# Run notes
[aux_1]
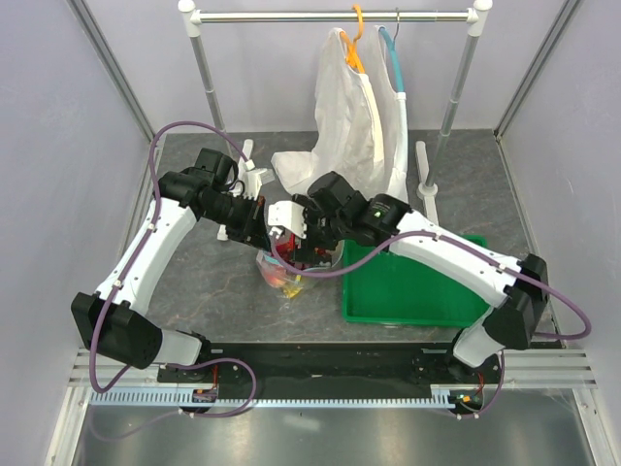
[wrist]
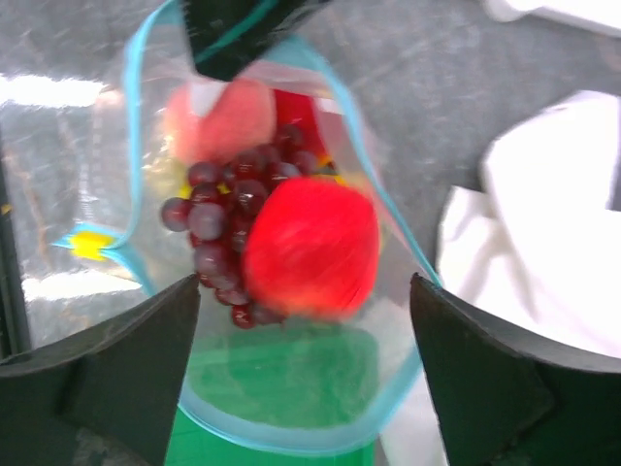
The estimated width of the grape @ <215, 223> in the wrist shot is 0.7 in.
